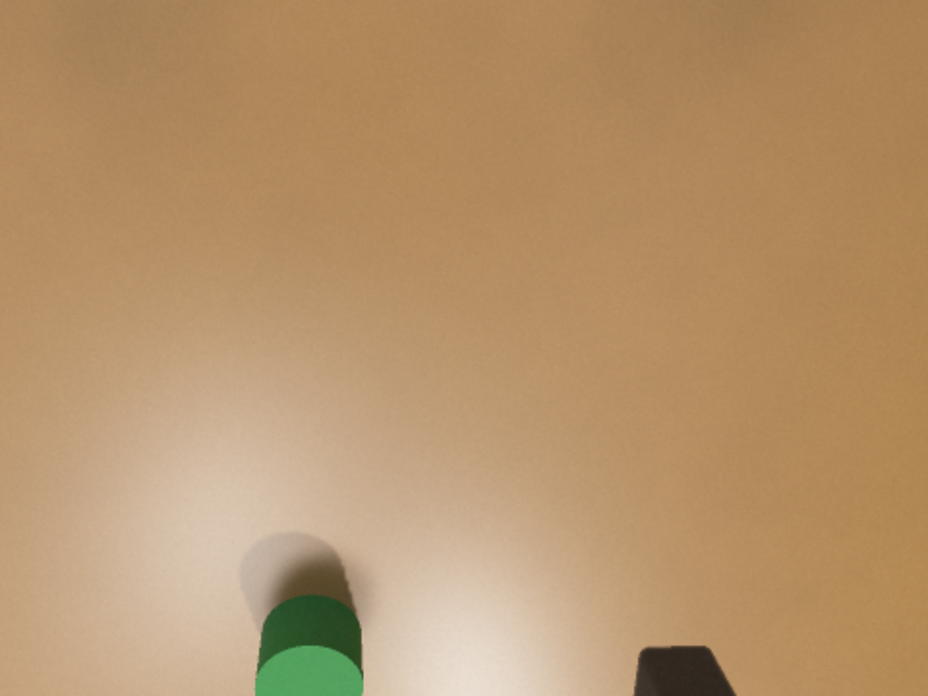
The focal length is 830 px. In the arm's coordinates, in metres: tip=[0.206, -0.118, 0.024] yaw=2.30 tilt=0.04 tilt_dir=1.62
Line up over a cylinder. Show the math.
Cylinder: pixel (310, 650)
Where the gripper would land: (315, 387)
Error right in the image ≈ -0.003 m
Error up in the image ≈ -0.065 m
Image right, in the arm's axes = (cos(yaw), sin(yaw)) = (cos(2.30), sin(2.30)) = (-0.666, 0.746)
Image up, in the arm's axes = (-sin(yaw), cos(yaw)) = (-0.746, -0.666)
Move = error right · image right + error up · image up = -0.003 · (-0.666, 0.746) + (-0.065) · (-0.746, -0.666) = (0.050, 0.041) m
Target = tip + move = (0.206, -0.118) + (0.050, 0.041) = (0.256, -0.077) m
Length of the move = √(0.050² + 0.041²) = 0.065 m
Lined up to begin with (within 0.02 m)? 0.065 ≥ 0.02, so no
